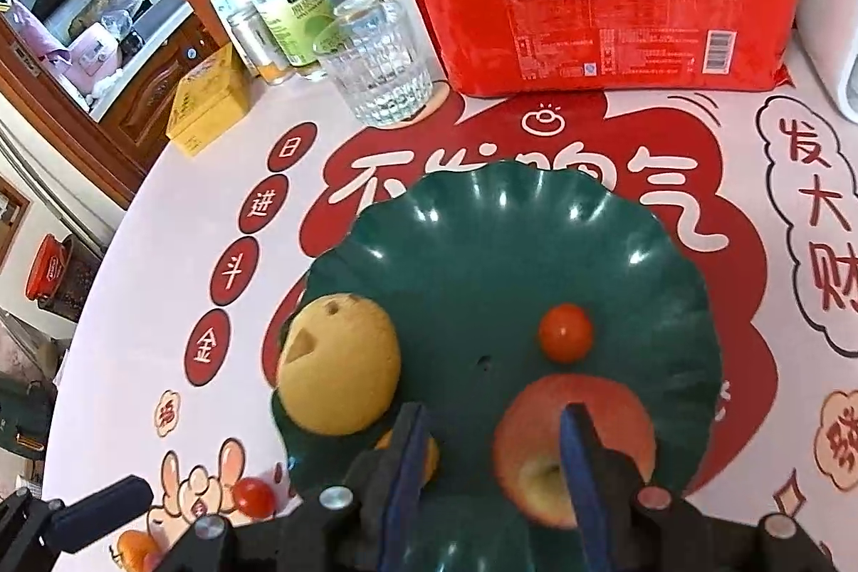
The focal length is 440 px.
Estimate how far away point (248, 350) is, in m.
0.279
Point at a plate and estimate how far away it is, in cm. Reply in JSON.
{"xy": [492, 239], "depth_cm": 25.8}
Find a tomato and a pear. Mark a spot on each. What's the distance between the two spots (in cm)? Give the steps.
Tomato: at (564, 333), depth ≈ 20.5 cm
Pear: at (339, 367), depth ≈ 18.9 cm
Offset in the image plane ≈ 10.6 cm
Depth offset = 20.5 - 18.9 = 1.6 cm
Distance = √(offset in the image plane² + depth offset²) = √(10.6² + 1.6²) = 10.7 cm
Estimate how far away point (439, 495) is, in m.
0.206
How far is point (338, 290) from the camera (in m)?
0.257
